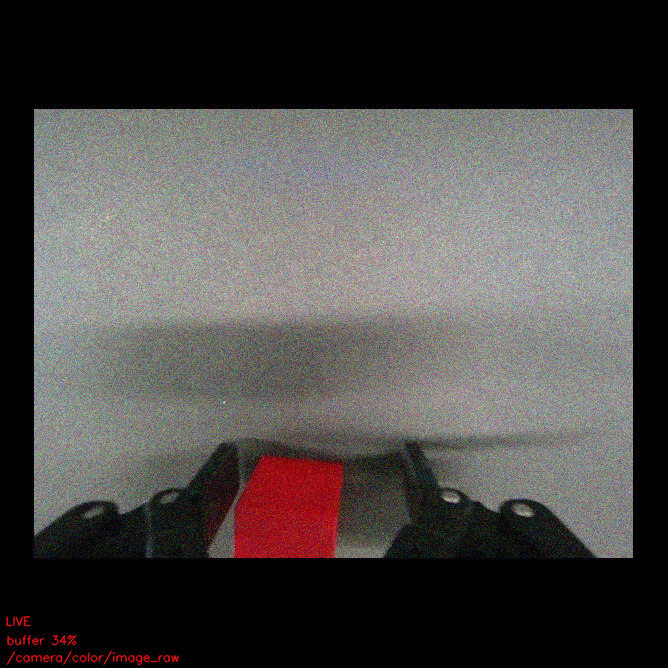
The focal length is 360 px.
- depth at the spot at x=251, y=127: 135mm.
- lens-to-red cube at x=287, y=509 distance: 119mm.
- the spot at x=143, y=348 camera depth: 151mm.
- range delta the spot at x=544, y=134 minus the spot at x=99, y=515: 29mm.
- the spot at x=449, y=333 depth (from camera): 143mm.
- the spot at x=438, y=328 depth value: 143mm.
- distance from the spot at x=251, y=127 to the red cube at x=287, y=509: 138mm.
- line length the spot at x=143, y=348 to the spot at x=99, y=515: 69mm.
